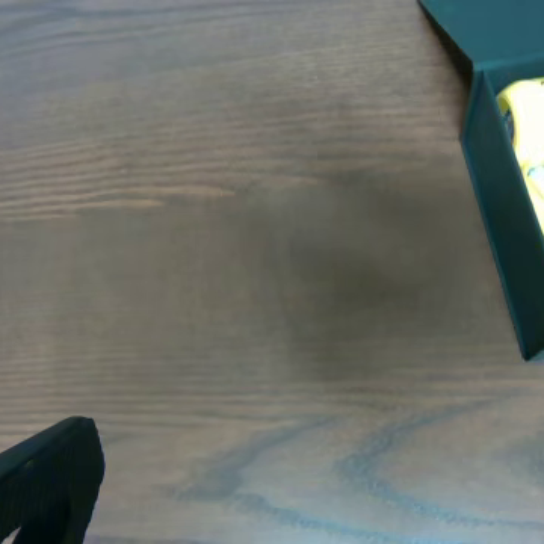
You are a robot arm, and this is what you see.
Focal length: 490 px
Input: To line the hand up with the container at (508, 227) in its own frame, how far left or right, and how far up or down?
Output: Right by 4.8 inches and down by 1.6 inches.
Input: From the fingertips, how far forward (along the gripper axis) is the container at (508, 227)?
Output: Approximately 9.0 inches.
